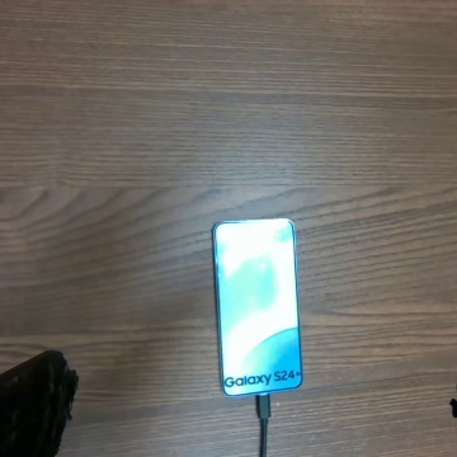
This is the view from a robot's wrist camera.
* **claw tip to the phone at column 255, row 251 distance:** 28.4 cm
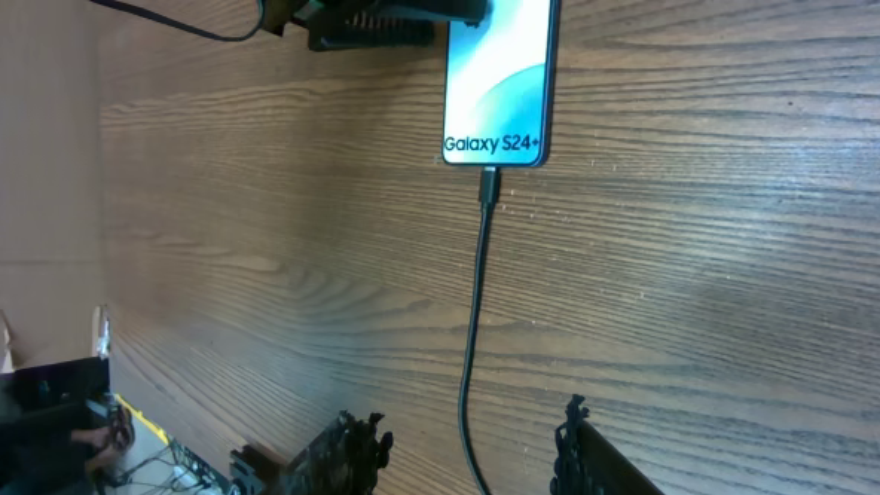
* **claw tip to the phone distance:** 25.1 cm
